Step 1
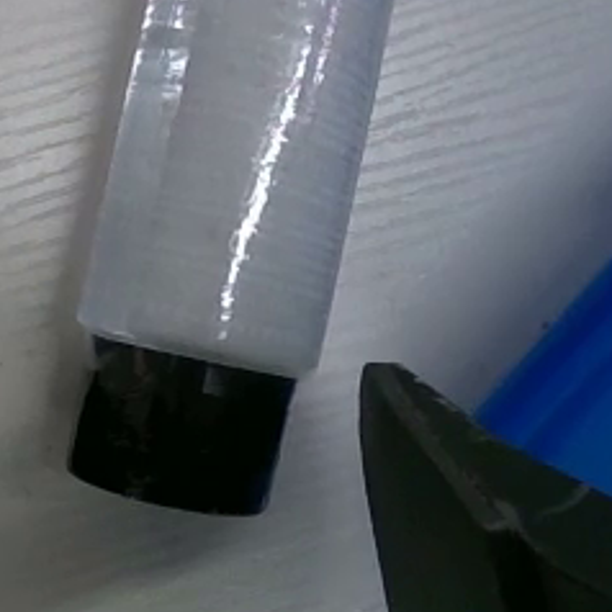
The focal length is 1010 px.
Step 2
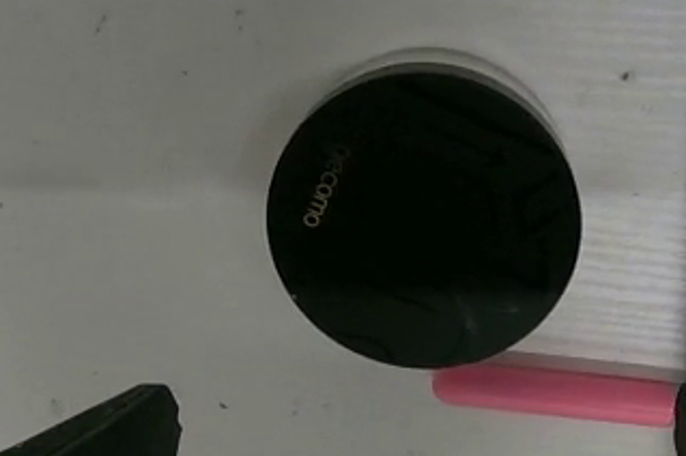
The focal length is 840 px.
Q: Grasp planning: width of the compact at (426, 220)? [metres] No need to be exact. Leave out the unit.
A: 0.06
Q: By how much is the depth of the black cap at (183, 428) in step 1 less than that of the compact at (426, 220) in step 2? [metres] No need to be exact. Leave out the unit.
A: 0.03
